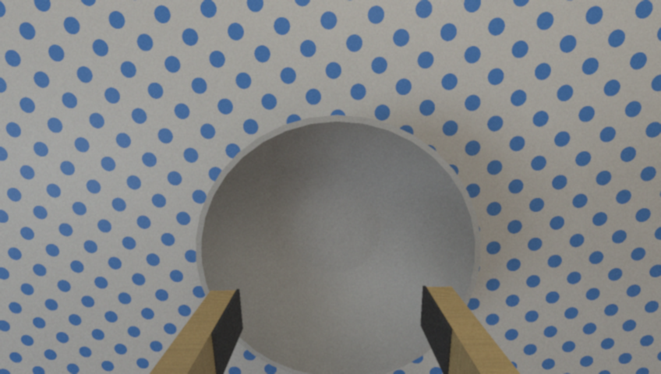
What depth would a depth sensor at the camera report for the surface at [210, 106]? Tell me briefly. Estimated at 7.1 inches.
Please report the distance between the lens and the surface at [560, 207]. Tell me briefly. 7.4 inches from the camera.
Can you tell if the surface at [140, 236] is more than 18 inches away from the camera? Nope.
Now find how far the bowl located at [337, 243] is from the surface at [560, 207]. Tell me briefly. About 6.1 inches, straight-line.
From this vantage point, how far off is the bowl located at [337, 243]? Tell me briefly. 7.6 inches, roughly.
